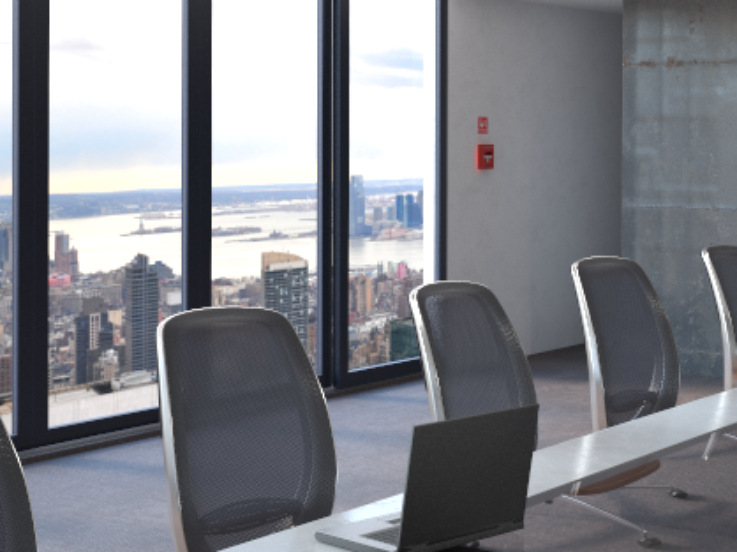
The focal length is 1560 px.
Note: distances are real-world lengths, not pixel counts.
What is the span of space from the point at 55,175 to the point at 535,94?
4.40 metres

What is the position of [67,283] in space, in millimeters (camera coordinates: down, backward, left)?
(27, -8071, 1510)

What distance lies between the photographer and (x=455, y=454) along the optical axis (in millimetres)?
3204

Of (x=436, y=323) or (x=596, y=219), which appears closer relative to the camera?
(x=436, y=323)

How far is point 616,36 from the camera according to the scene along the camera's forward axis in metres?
12.2

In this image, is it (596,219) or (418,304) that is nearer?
(418,304)

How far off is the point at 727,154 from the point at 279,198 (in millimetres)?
3009

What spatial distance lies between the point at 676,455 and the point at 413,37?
6.31 meters

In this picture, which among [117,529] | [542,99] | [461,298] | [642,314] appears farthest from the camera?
[542,99]

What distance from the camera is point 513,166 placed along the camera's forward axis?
11104 millimetres

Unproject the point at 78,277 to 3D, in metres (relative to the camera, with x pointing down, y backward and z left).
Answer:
(0.00, -8.12, 1.47)

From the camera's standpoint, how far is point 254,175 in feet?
29.9

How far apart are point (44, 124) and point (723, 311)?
3.66 meters

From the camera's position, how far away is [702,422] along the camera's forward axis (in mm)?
4629

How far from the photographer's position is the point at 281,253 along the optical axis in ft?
30.6

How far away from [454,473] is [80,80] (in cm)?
528

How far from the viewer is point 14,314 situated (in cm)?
782

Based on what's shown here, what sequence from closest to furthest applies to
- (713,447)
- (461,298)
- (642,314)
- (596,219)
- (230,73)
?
(713,447) < (461,298) < (642,314) < (230,73) < (596,219)

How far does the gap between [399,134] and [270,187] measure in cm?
122

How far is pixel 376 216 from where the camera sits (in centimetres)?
993

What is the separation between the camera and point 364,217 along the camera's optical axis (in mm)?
9829

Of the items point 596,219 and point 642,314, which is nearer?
point 642,314

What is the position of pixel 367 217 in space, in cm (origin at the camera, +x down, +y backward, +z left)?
(-37, -986, 0)
